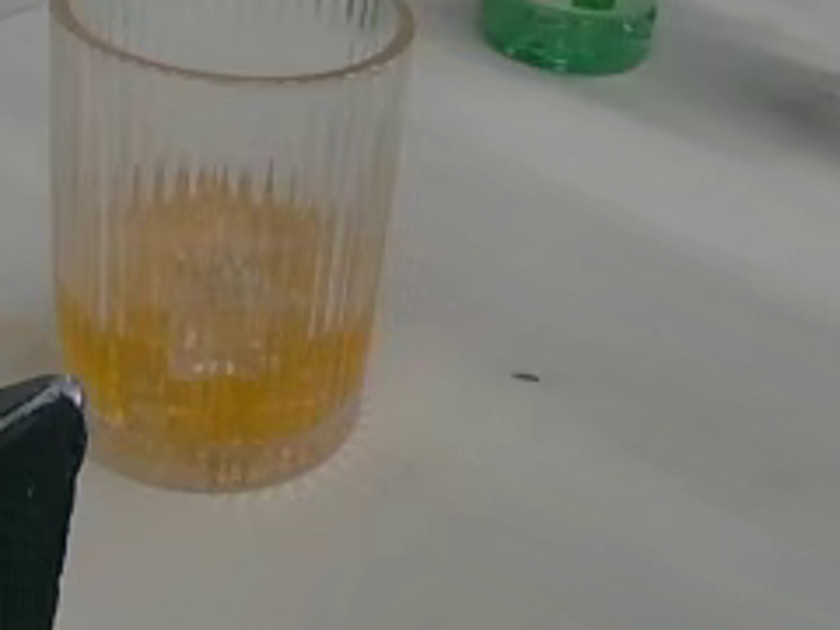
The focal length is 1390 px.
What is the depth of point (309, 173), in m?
0.26
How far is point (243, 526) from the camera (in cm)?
29.1
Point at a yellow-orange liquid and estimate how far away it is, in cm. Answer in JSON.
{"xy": [222, 344], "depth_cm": 27.5}
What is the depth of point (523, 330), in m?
0.36
